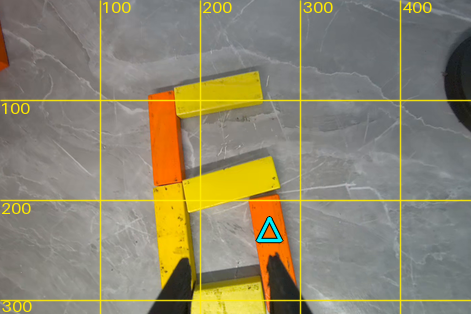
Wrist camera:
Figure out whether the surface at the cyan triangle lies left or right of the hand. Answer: right
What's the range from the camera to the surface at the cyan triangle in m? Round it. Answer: 0.21
